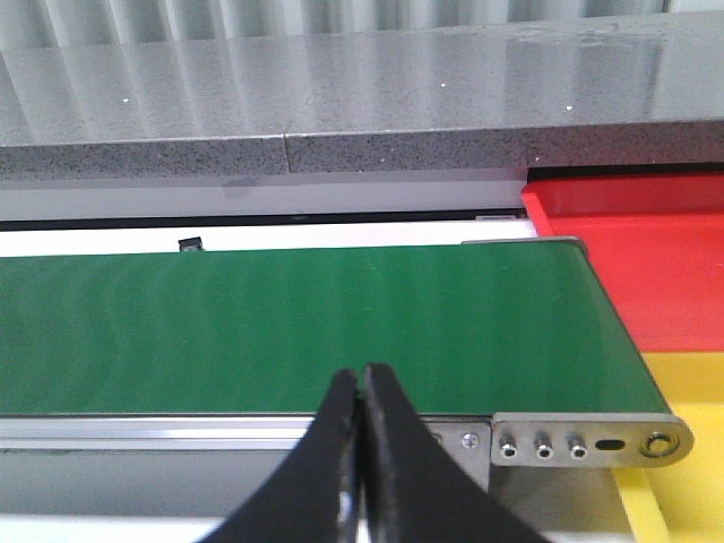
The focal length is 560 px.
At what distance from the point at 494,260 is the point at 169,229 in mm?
367

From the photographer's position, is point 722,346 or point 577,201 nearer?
point 722,346

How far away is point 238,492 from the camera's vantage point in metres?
0.275

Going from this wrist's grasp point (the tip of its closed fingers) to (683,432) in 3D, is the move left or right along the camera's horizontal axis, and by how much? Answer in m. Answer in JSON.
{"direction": "right", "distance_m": 0.129}

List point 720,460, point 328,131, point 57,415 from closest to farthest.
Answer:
point 57,415
point 720,460
point 328,131

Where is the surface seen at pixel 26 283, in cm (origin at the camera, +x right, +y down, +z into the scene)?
(-21.4, 1.6, 36.3)

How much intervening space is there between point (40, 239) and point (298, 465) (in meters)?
0.603

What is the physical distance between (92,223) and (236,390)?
0.419 meters

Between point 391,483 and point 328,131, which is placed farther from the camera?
point 328,131

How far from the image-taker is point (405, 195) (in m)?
0.549

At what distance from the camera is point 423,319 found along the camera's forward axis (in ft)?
0.987

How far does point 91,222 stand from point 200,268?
304mm

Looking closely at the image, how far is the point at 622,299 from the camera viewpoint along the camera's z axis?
41.3 centimetres

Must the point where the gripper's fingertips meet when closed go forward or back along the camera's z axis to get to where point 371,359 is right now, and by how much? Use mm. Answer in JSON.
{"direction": "forward", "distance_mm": 159}

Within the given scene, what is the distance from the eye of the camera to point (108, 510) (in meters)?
0.291

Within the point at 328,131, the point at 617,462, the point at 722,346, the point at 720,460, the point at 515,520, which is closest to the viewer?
the point at 515,520

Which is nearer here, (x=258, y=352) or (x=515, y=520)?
(x=515, y=520)

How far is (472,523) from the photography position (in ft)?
0.207

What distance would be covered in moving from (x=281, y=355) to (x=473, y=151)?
29.6cm

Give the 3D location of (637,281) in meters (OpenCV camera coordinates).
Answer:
(0.215, 0.018, 0.432)

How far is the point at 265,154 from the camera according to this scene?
20.49 inches

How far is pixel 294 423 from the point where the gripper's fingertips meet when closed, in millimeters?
141

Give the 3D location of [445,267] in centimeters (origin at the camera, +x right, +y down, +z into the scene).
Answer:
(5.4, 0.6, 34.4)

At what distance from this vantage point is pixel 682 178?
0.496 m

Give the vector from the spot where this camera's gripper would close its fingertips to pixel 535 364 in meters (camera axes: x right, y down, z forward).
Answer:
(0.081, 0.018, 0.147)

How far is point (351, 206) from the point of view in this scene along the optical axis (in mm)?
564

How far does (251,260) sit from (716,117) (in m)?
0.398
